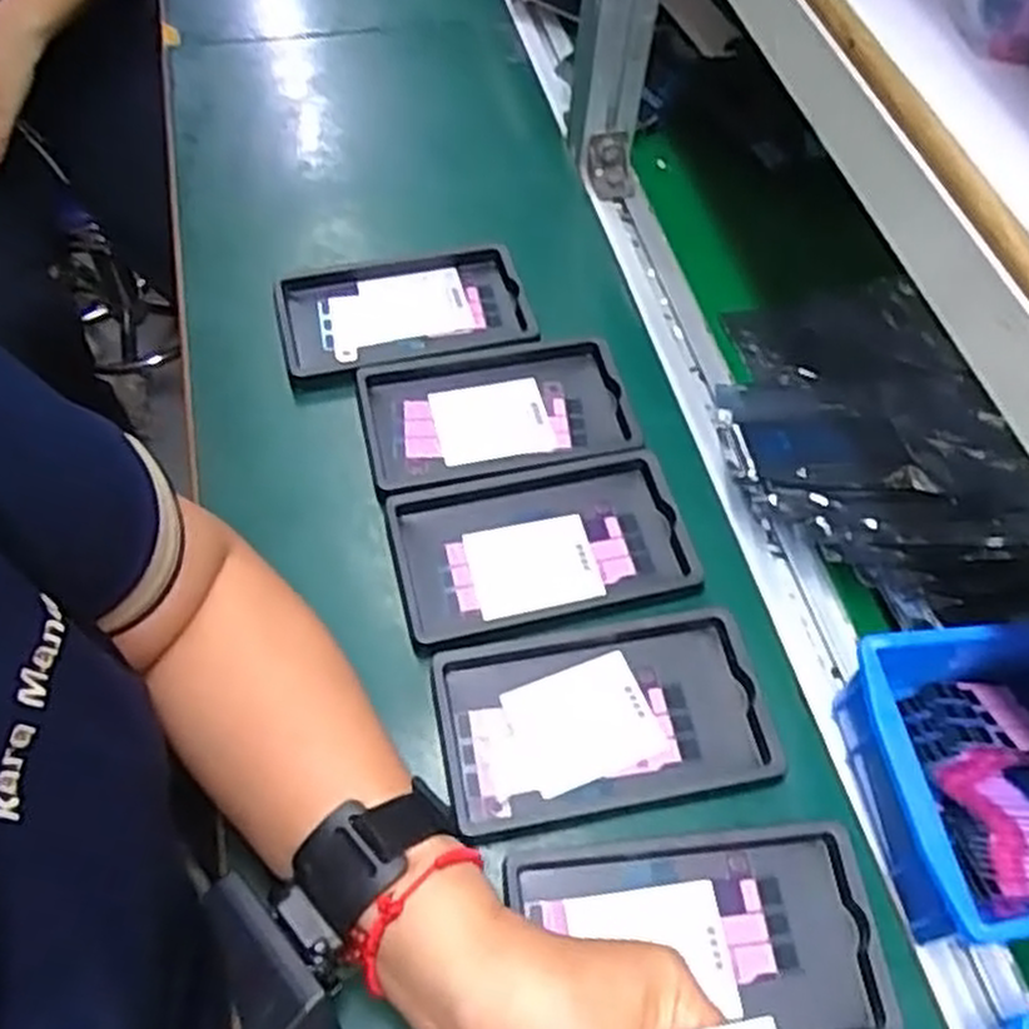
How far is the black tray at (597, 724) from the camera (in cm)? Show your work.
Endpoints: (442, 753), (757, 686)
True size ≈ 16.1 cm
Apparent size = √((757 − 442)² + (753 − 686)²) = 322 px
Focal length ≈ 930 px
Depth = focal length × true size / apparent size = 930 × 16.1 / 322 = 46.5 cm
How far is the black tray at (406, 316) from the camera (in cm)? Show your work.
Endpoints: (280, 333), (522, 289)
True size ≈ 16.2 cm
Apparent size = √((522 − 280)² + (333 − 289)²) = 246 px
Depth = focal length × true size / apparent size = 930 × 16.2 / 246 = 61.2 cm
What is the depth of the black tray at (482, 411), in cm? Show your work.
Endpoints: (365, 441), (622, 386)
True size ≈ 16.0 cm
Apparent size = √((622 − 365)² + (441 − 386)²) = 263 px
Depth = focal length × true size / apparent size = 930 × 16.0 / 263 = 56.6 cm
